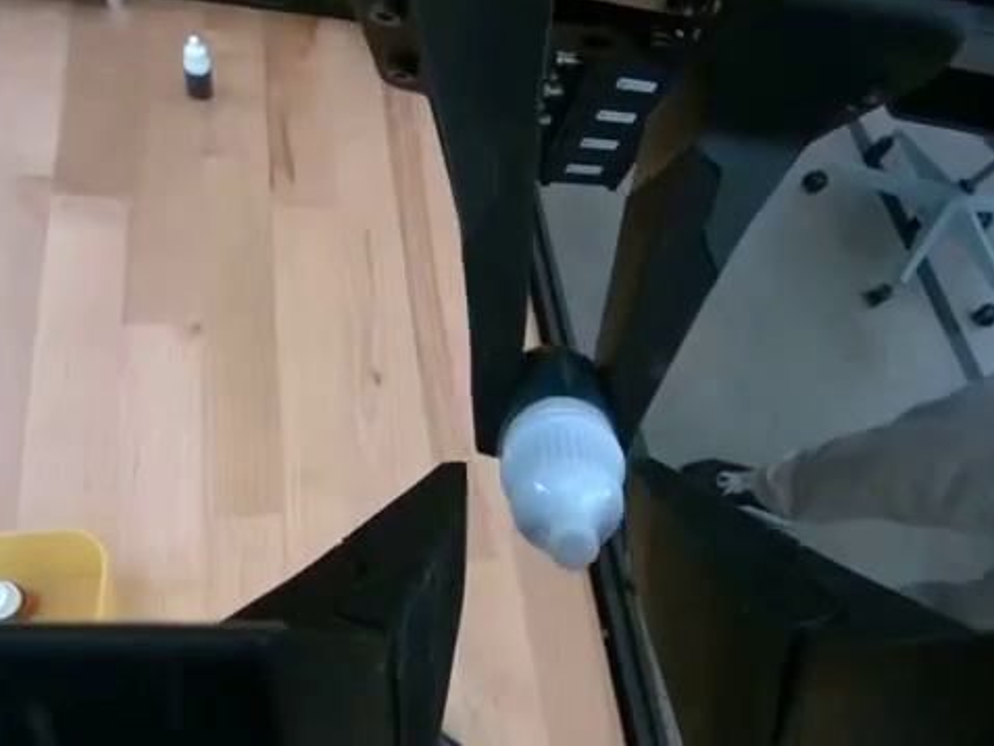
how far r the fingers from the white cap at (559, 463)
19 mm
